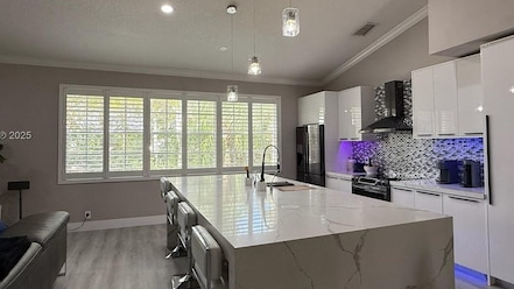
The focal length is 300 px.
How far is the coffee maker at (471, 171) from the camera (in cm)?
327.9
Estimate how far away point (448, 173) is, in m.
3.674
